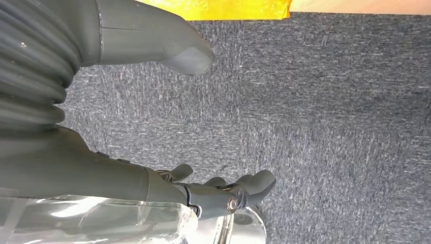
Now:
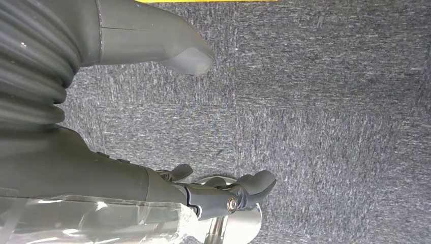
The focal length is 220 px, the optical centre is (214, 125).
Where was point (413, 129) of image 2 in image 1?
[423, 148]
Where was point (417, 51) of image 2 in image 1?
[423, 70]
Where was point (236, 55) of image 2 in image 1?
[240, 71]
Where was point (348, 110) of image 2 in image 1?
[355, 128]
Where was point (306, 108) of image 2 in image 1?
[311, 125]
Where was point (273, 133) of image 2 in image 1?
[278, 150]
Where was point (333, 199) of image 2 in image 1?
[340, 219]
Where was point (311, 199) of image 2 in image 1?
[317, 217]
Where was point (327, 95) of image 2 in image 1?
[332, 112]
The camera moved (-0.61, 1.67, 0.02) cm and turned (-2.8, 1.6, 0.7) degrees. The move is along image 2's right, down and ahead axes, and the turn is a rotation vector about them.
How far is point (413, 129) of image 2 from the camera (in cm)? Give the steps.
Match in image 1: (423, 148)
Lens distortion: small
Corrected for the turn = (423, 148) rotated by (2.8, -1.6, -0.7) degrees = (411, 134)
Disparity in y = 134 - 129 = 5 px, too small to triangulate
Depth ≈ 65.4 cm
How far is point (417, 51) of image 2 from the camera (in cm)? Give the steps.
Match in image 1: (423, 70)
Lens distortion: small
Corrected for the turn = (423, 70) rotated by (2.8, -1.6, -0.7) degrees = (414, 58)
Disparity in y = 58 - 51 = 7 px, too small to triangulate
Depth ≈ 58.7 cm
